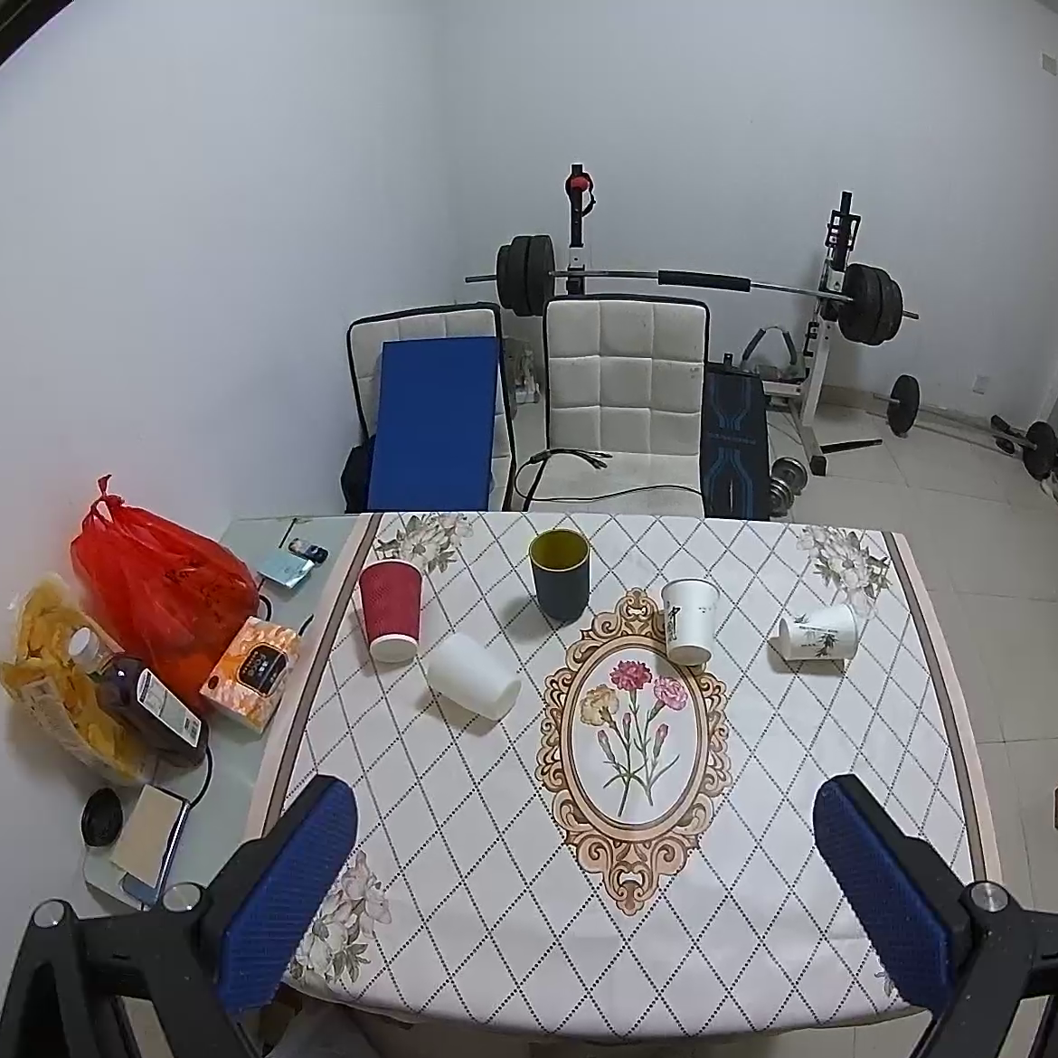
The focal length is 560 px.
The side of the image the red plastic bag at (169, 590) must move toward to reach the red paper cup at (390, 585) is the right.
The plain white cup at (466, 671) is placed, relative to the dark bottle, to the right in this shot.
direction to move the red paper cup at (390, 585) to reach the dark cup at (556, 552), left or right: right
